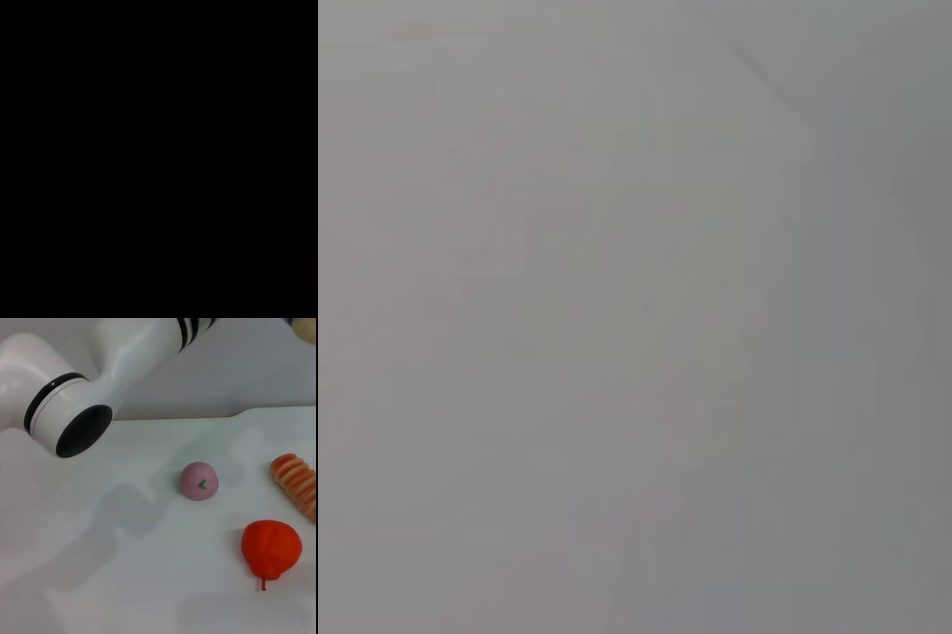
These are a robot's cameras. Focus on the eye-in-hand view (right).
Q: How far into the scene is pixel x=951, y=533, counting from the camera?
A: 56.8 cm
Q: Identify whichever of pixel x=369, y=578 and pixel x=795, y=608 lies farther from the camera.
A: Pixel x=795, y=608
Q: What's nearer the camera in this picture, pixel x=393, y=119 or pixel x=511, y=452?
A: Pixel x=511, y=452
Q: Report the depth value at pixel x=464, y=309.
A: 52.3 cm
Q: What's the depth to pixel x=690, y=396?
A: 55.0 cm
